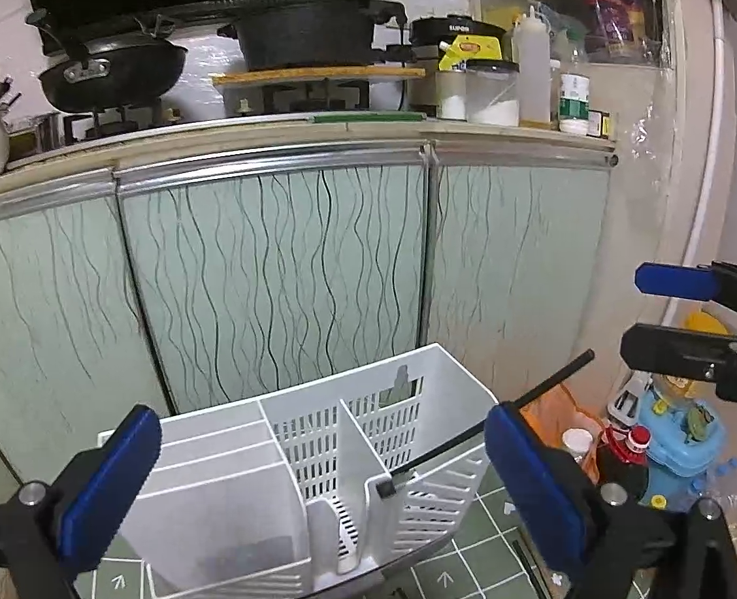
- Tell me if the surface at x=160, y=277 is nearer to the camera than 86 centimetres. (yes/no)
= Yes
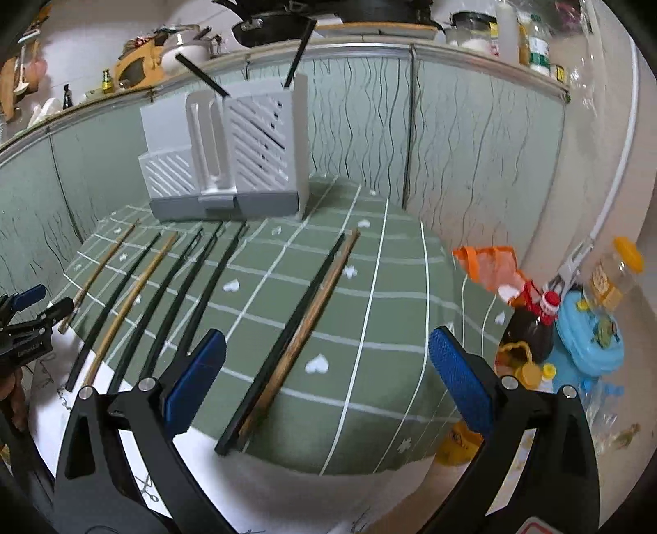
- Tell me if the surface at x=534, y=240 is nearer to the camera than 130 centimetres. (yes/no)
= Yes
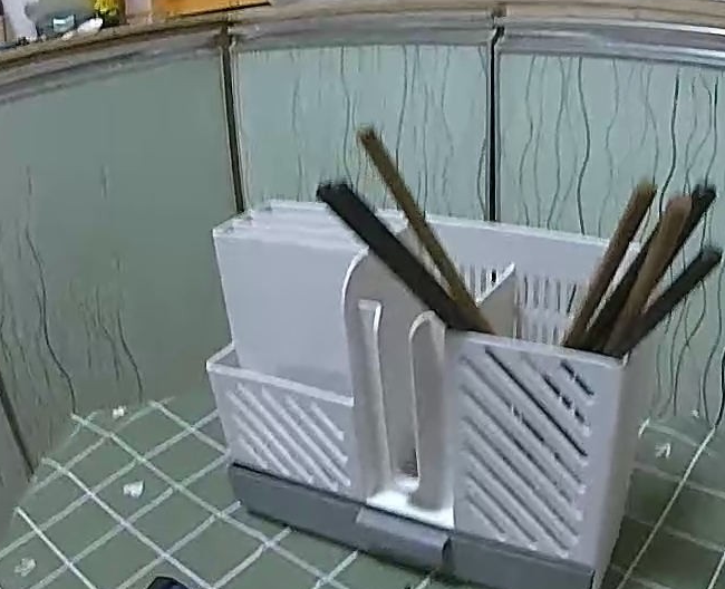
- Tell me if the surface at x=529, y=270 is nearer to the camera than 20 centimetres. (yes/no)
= No
